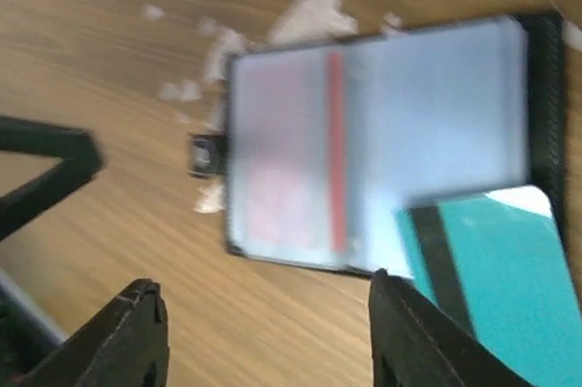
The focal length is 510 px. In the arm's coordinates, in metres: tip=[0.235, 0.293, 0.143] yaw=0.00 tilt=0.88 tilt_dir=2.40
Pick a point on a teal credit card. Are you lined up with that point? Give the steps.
Teal credit card: pixel (487, 256)
Where the gripper would land if it went straight down: (479, 244)
Error right in the picture ≈ 0.002 m
Error up in the picture ≈ -0.004 m
Picture right, in the arm's axes = (cos(yaw), sin(yaw)) = (cos(0.00), sin(0.00)) = (1.000, 0.000)
Picture up, in the arm's axes = (-sin(yaw), cos(yaw)) = (0.000, 1.000)
Move = error right * picture right + error up * picture up = 0.002 * (1.000, 0.000) + (-0.004) * (0.000, 1.000) = (0.002, -0.004) m
New position = tip + move = (0.235, 0.293) + (0.002, -0.004) = (0.237, 0.289) m
Length of the move = sqrt(0.002^2 + (-0.004)^2) = 0.004 m
Lined up (within 0.02 m)? 0.004 < 0.02, so yes
